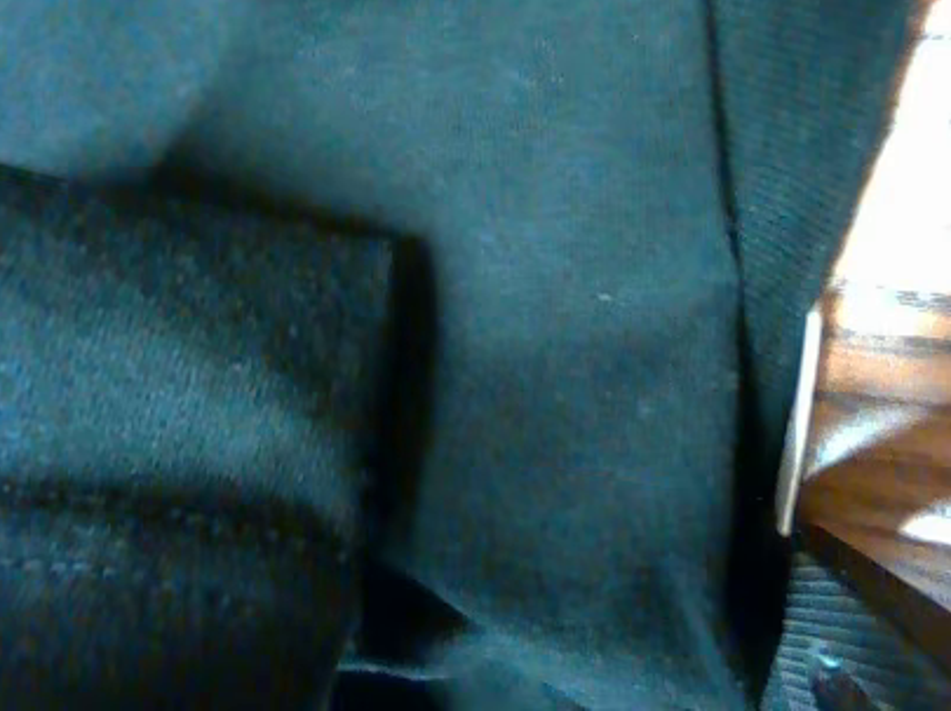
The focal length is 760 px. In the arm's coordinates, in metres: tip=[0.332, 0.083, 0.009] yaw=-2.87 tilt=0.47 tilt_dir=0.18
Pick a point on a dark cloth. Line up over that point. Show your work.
Dark cloth: pixel (536, 69)
Spot straight below the gripper: (509, 564)
Gap right in the picture: about -0.002 m
Gap up in the picture: about 0.059 m
Picture right, in the arm's axes = (cos(yaw), sin(yaw)) = (cos(-2.87), sin(-2.87)) = (-0.963, -0.268)
Picture up, in the arm's axes = (-sin(yaw), cos(yaw)) = (0.268, -0.963)
Move = gap right * picture right + gap up * picture up = -0.002 * (-0.963, -0.268) + 0.059 * (0.268, -0.963) = (0.018, -0.056) m
New position = tip + move = (0.332, 0.083) + (0.018, -0.056) = (0.350, 0.027) m
Length of the move = sqrt(0.018^2 + (-0.056)^2) = 0.059 m
Lined up already (within 0.02 m)? 0.059 >= 0.02, so no
